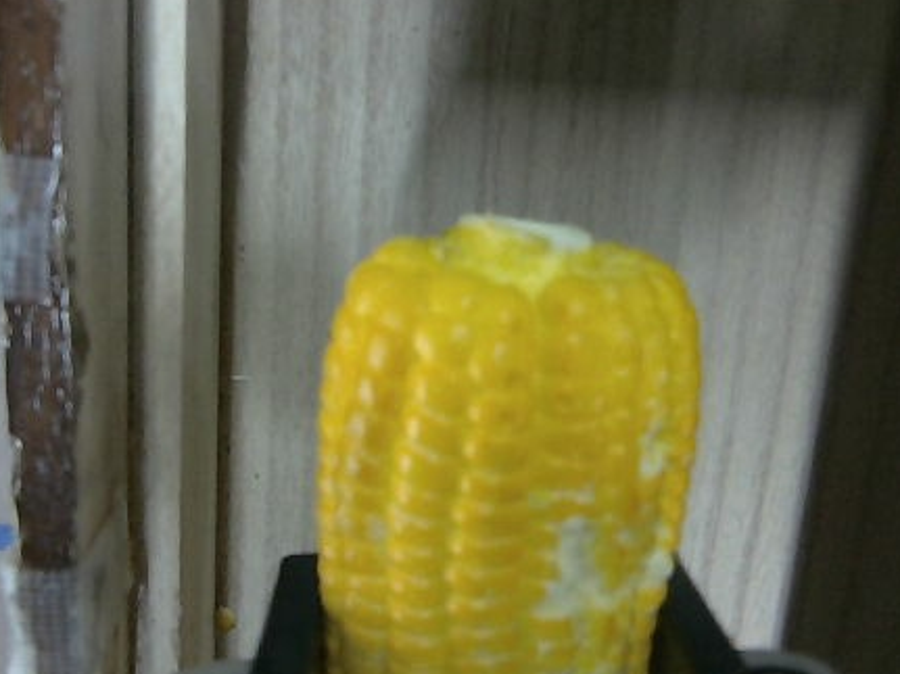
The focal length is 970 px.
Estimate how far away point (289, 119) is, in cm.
19.9
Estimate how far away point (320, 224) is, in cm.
20.5
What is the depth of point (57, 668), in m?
0.15
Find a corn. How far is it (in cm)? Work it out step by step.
Pixel: (512, 368)
Edge pixels: (320, 483), (683, 493)
Size in pixels = sqrt((683 - 320)**2 + (493 - 483)**2) = 363 px
Real size ~ 4.9 cm
Depth = focal length * real size / size in pixels = 970 * 4.9 / 363 = 13.1 cm
